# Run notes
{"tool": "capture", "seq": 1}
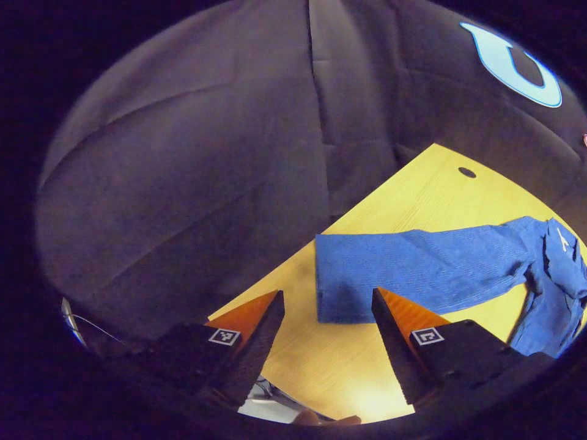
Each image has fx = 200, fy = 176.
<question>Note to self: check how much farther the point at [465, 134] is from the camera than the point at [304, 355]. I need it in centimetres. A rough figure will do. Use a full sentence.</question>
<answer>The depth offset of the point at [465, 134] relative to the point at [304, 355] is 18 cm.</answer>
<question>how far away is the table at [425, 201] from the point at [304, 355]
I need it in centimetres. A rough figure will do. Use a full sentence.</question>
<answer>From the point at [304, 355] to the table at [425, 201] it is 32 cm.</answer>
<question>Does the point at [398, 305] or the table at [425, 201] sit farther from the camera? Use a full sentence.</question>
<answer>Of the point at [398, 305] and the table at [425, 201], the one with the larger depth is the table at [425, 201].</answer>
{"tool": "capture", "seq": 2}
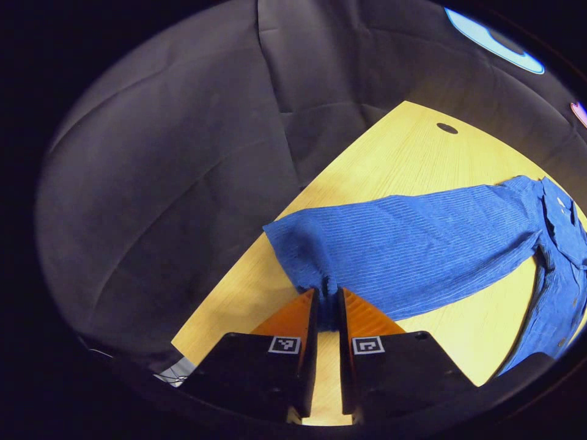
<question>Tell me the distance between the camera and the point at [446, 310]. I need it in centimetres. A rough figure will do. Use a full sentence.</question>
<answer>The range from the camera to the point at [446, 310] is 12 cm.</answer>
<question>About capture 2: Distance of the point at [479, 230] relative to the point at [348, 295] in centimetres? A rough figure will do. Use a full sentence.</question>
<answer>In the real scene, the point at [348, 295] and the point at [479, 230] are separated by 19 cm, point to point.</answer>
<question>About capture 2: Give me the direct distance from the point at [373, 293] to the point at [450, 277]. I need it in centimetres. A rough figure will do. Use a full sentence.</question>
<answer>Between the point at [373, 293] and the point at [450, 277], the distance is 8 cm.</answer>
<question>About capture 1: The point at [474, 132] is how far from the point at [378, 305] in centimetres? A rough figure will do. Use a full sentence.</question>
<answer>In the real scene, the point at [378, 305] and the point at [474, 132] are separated by 56 cm, point to point.</answer>
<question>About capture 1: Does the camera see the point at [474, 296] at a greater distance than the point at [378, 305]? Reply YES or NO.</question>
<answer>YES</answer>
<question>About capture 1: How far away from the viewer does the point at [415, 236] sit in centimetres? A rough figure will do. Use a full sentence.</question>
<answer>In camera coordinates, the point at [415, 236] has a depth of 23 cm.</answer>
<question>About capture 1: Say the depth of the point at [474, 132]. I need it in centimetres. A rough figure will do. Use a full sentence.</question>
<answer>The photo places the point at [474, 132] at a depth of 30 cm.</answer>
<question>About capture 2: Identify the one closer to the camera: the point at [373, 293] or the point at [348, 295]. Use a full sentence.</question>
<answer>Measured from the camera, the closer of the point at [373, 293] and the point at [348, 295] is the point at [348, 295].</answer>
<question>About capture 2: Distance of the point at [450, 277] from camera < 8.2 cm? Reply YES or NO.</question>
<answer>NO</answer>
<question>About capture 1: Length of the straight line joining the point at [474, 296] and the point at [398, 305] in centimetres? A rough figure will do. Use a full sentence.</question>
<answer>distance from the point at [474, 296] to the point at [398, 305] is roughly 16 cm</answer>
